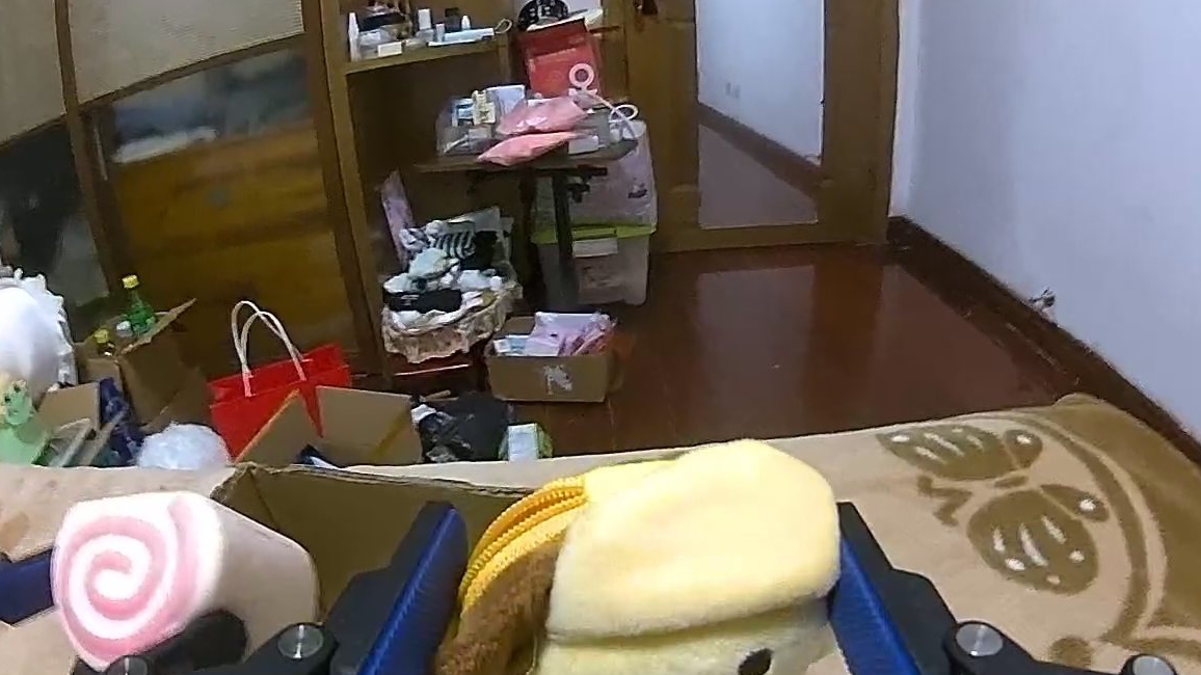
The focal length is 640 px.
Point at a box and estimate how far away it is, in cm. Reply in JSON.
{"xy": [517, 377], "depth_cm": 123.1}
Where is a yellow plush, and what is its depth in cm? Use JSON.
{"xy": [644, 612], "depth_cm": 8.8}
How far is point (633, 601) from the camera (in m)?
0.089
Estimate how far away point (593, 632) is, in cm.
9.1
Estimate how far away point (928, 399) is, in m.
1.292
